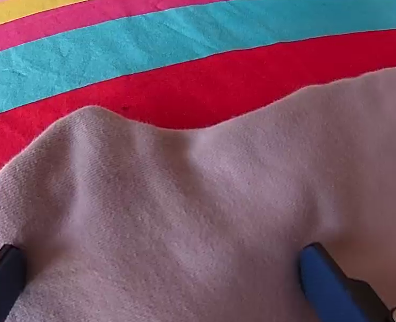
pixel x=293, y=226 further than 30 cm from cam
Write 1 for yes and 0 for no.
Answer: 0
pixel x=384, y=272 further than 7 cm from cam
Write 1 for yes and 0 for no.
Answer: 1
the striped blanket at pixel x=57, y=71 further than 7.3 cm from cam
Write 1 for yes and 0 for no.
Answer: 1
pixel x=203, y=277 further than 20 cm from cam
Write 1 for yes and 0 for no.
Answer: 0
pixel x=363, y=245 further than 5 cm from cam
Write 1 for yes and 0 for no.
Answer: 1
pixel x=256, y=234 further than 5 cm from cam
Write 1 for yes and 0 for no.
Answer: 1
